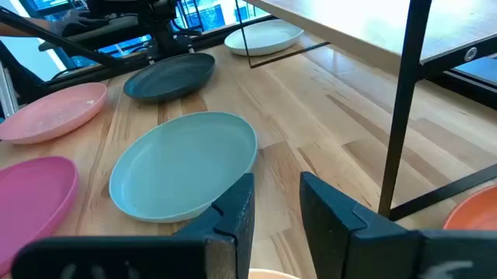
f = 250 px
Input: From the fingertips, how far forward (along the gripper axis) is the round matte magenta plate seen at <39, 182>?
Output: ~21.3 centimeters
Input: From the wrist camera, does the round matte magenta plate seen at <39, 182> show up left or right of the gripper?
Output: left
